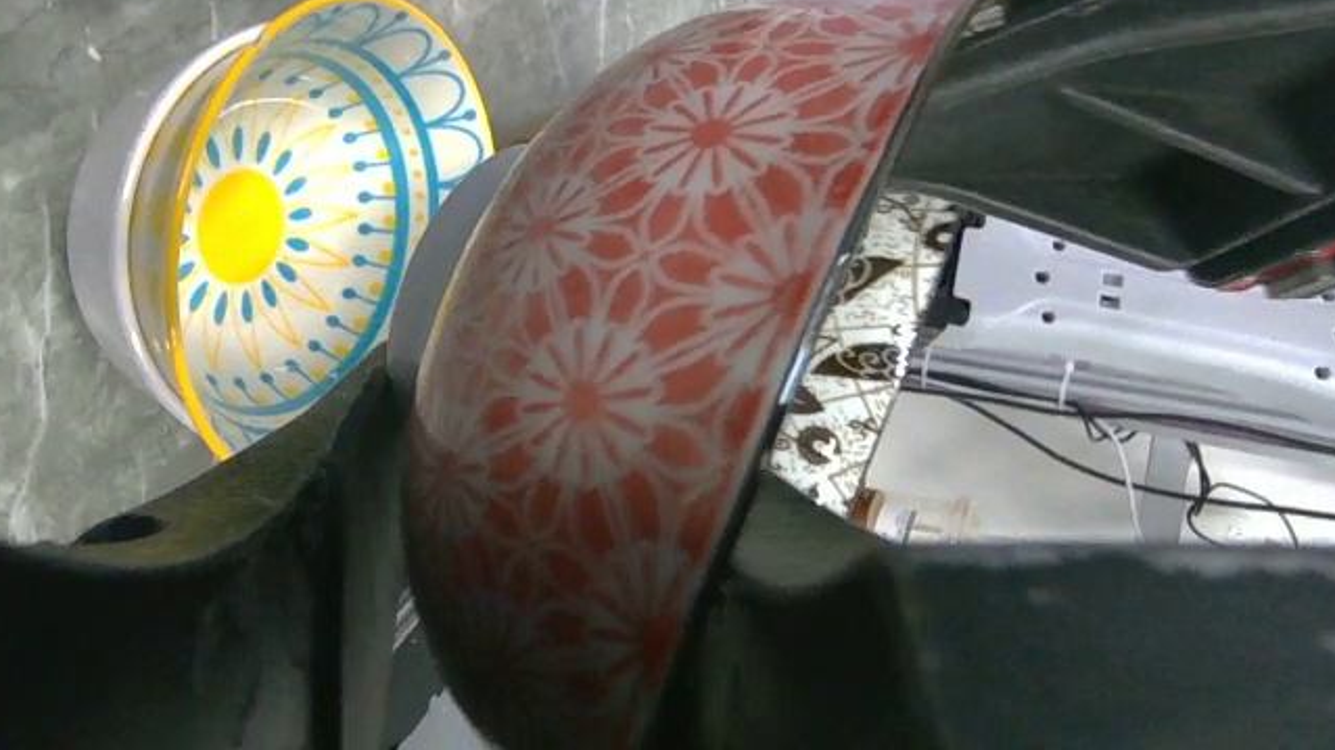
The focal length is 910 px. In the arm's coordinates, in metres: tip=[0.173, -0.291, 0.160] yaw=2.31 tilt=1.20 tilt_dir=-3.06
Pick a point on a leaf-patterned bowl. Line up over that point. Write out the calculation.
Leaf-patterned bowl: pixel (642, 289)
Spot straight below the gripper: (48, 299)
Offset right in the picture ≈ -0.050 m, after correcting for the viewing angle (in raw pixels, the point is right of the landing spot)
Offset up in the picture ≈ 0.019 m
Picture right, in the arm's axes = (cos(yaw), sin(yaw)) = (cos(2.31), sin(2.31)) = (-0.674, 0.739)
Picture up, in the arm's axes = (-sin(yaw), cos(yaw)) = (-0.739, -0.674)
Move = offset right × picture right + offset up × picture up = -0.050 × (-0.674, 0.739) + 0.019 × (-0.739, -0.674) = (0.020, -0.050) m
Goal = tip + move = (0.173, -0.291) + (0.020, -0.050) = (0.193, -0.341) m
Distance to move = √(0.020² + (-0.050)²) = 0.054 m
Lined up before moving (within 0.02 m)? 0.054 ≥ 0.02, so no
